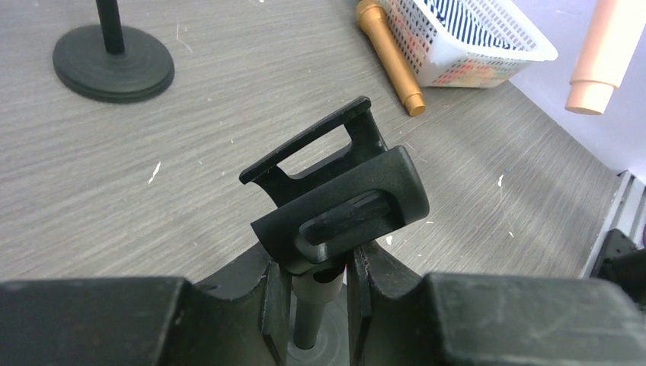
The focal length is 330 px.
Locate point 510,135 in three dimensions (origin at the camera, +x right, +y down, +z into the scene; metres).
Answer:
(0.315, -0.083, 0.549)

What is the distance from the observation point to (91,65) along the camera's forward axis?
0.319 m

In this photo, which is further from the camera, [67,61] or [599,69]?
[67,61]

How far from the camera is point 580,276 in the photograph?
42.1 cm

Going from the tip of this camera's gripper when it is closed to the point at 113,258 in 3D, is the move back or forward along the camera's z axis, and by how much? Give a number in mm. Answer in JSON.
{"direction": "forward", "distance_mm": 103}

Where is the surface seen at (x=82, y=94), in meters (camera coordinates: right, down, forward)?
(-0.232, -0.088, 0.315)

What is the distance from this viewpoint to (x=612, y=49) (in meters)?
0.239

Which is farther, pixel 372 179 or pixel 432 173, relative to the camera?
pixel 432 173

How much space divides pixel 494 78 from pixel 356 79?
0.259m

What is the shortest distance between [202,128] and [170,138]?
0.034 meters

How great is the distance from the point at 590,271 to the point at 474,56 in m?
0.331

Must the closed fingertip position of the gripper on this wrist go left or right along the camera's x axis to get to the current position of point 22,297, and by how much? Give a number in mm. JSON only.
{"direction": "left", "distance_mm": 28}

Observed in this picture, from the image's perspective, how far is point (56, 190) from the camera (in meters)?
0.264

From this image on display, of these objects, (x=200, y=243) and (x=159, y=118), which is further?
(x=159, y=118)

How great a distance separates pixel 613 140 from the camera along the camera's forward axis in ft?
2.013

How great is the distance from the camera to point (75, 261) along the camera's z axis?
24.2 cm

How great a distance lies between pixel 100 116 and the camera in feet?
1.026

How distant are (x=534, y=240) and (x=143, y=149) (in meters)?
0.475

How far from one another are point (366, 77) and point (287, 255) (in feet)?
1.470

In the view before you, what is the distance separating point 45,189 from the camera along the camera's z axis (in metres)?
0.262

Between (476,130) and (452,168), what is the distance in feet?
0.395

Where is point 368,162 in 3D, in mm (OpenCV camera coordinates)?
(12, -6, 89)

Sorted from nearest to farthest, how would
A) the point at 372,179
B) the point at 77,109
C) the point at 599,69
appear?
1. the point at 372,179
2. the point at 599,69
3. the point at 77,109

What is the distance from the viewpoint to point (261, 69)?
42.7 centimetres

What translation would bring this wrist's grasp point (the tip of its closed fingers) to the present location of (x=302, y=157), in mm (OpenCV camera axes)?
(-21, -49, 224)

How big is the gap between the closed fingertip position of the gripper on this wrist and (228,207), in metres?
0.180

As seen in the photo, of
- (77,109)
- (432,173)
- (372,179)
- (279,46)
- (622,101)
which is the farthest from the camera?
(622,101)
